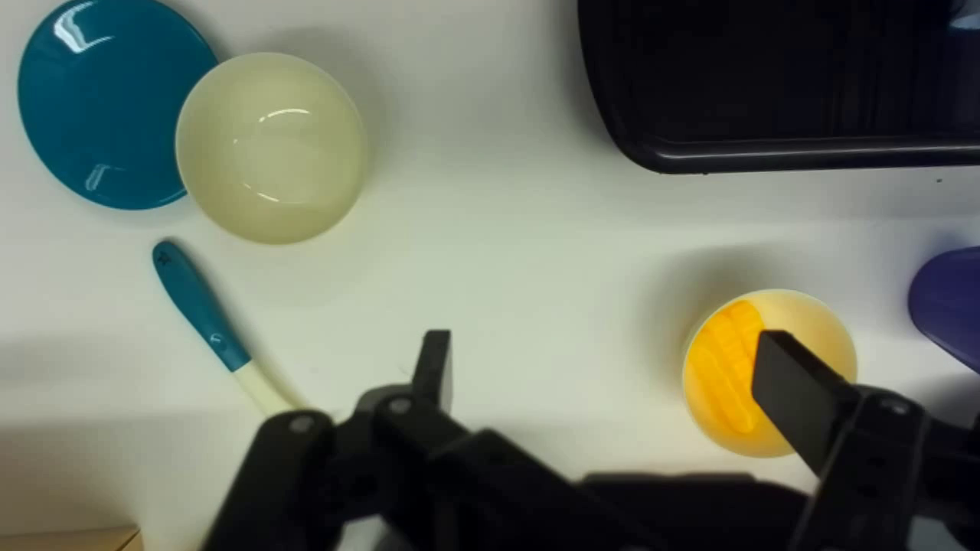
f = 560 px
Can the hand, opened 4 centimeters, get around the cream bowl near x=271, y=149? no
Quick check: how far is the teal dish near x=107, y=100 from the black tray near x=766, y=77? about 318 millimeters
